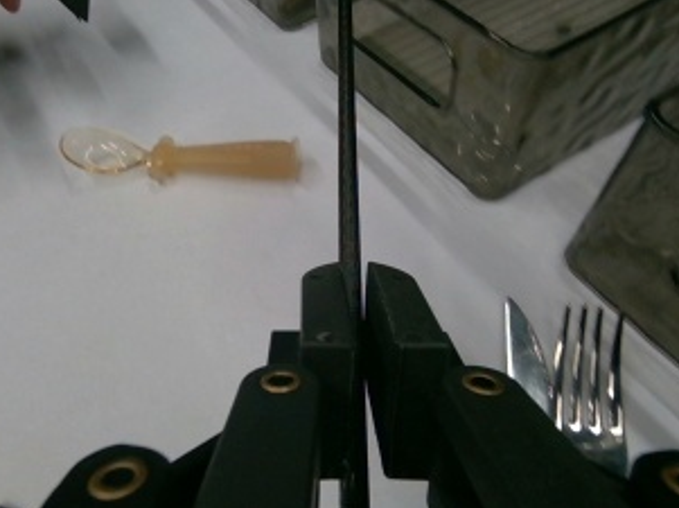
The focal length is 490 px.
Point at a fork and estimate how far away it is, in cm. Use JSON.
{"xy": [587, 396], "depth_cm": 17.3}
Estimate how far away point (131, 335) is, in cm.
21.0
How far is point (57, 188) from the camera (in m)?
0.27
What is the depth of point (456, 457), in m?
0.06
